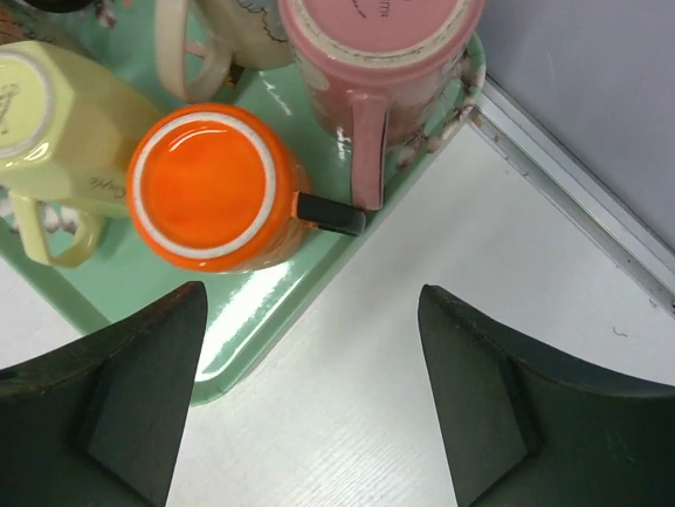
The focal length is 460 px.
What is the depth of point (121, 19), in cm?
31.7
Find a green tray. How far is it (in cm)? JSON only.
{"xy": [254, 306], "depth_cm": 30.0}
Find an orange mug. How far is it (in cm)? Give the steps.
Location: (220, 200)
Opposite edges: (179, 266), (286, 147)
Span in the image = √((286 - 179)² + (266 - 147)²) = 160 px
True span ≈ 7.7 cm
Depth = focal length × true span / span in the image = 460 × 7.7 / 160 = 22.1 cm
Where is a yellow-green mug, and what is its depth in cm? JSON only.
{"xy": [43, 120], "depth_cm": 20.0}
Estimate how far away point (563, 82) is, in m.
0.280
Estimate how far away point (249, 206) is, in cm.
21.7
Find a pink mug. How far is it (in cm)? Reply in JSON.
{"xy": [381, 26], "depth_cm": 18.5}
